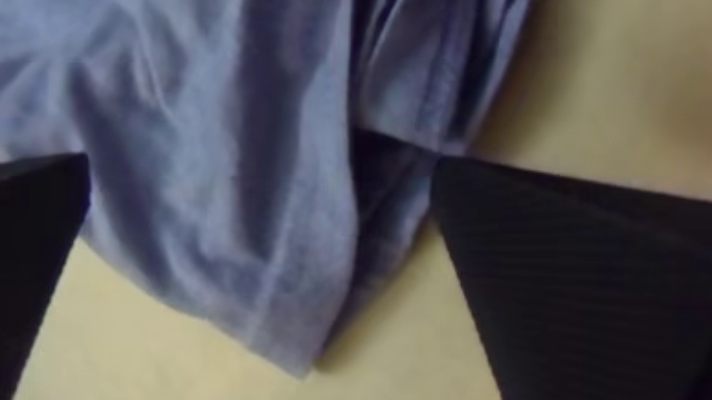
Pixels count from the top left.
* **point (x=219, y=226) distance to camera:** 6.7 in
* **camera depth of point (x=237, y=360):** 8.7 in
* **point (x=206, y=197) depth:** 6.6 in
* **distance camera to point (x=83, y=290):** 10.4 in
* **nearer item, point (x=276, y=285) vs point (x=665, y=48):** Point (x=665, y=48)
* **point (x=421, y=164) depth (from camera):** 6.3 in
